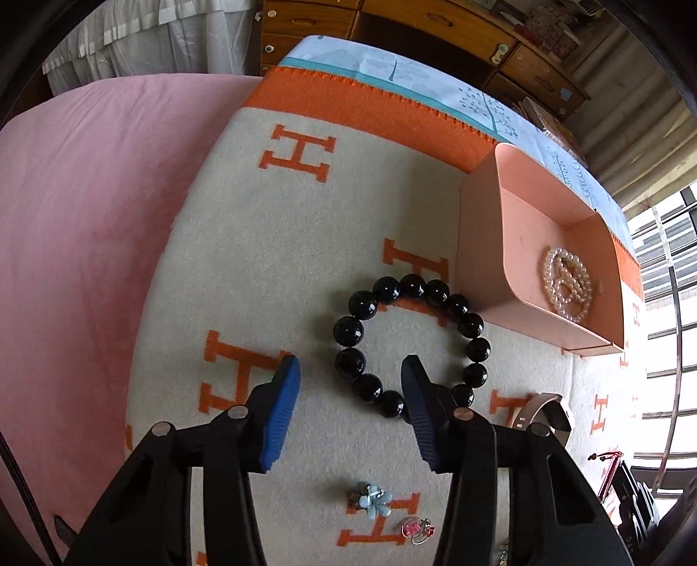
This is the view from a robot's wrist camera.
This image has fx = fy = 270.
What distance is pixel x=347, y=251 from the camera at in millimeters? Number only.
150
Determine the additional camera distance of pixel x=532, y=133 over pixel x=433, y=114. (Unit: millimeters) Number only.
52
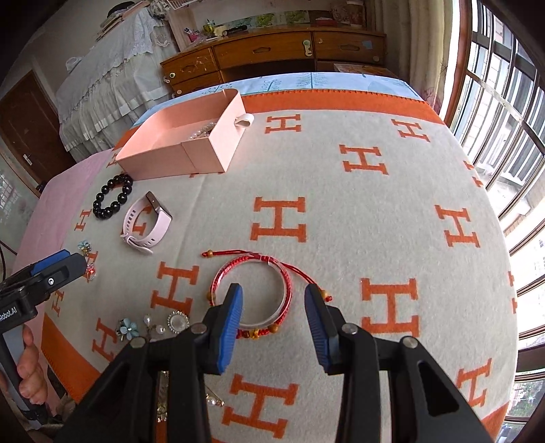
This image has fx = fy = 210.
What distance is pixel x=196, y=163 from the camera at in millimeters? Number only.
209
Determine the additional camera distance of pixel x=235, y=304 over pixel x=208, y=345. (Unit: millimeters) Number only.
28
